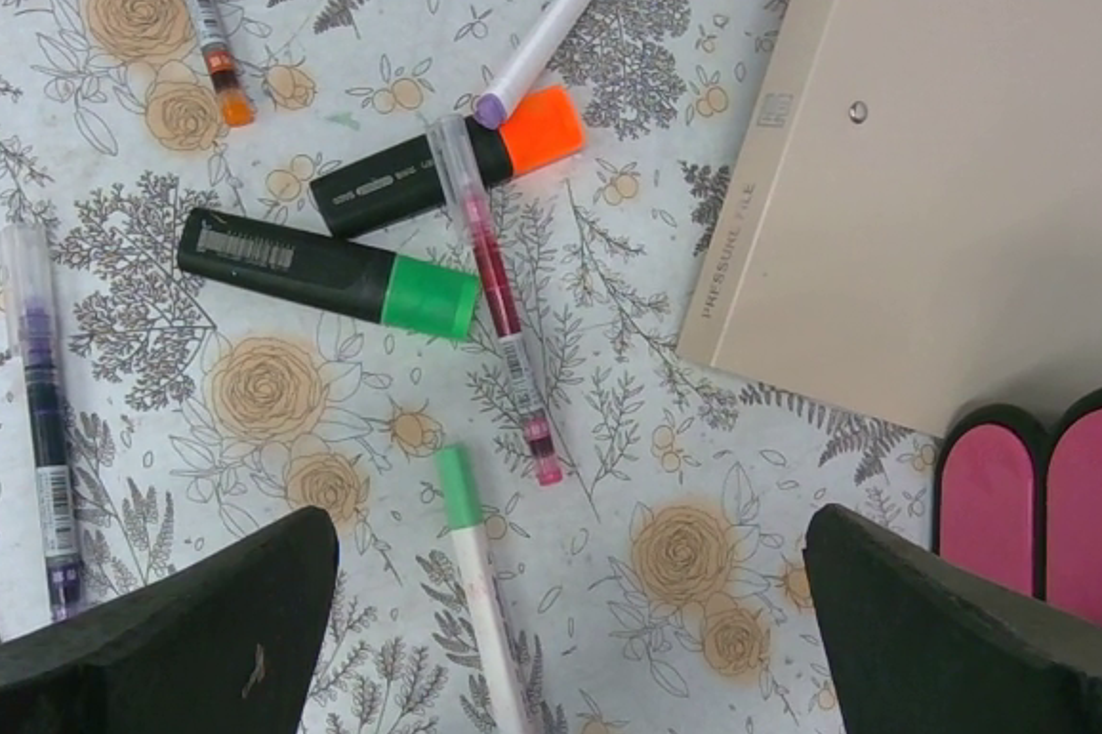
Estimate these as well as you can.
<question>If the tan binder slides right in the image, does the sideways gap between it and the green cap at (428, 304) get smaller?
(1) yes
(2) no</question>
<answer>2</answer>
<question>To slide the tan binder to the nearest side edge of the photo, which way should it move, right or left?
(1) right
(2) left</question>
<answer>1</answer>
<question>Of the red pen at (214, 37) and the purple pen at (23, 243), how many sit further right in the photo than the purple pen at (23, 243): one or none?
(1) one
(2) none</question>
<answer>1</answer>
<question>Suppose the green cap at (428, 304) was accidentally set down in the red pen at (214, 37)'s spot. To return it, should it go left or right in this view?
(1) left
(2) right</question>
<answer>2</answer>
